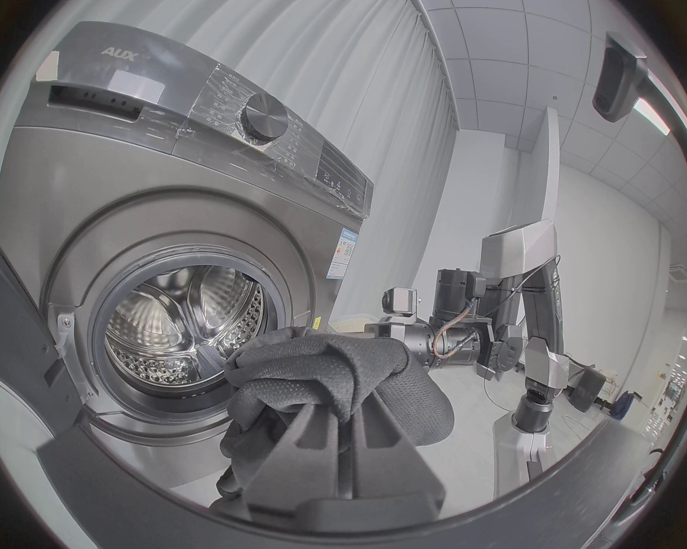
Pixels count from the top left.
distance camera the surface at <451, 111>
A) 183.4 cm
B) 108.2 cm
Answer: A
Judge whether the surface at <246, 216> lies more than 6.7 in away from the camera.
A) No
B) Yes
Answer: B
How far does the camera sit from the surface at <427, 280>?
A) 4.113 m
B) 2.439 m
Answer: B
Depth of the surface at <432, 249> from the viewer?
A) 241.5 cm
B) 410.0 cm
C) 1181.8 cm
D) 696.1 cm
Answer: A
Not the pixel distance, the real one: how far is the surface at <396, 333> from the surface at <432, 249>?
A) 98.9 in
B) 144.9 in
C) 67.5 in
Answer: A
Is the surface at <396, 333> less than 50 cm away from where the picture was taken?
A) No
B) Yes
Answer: B
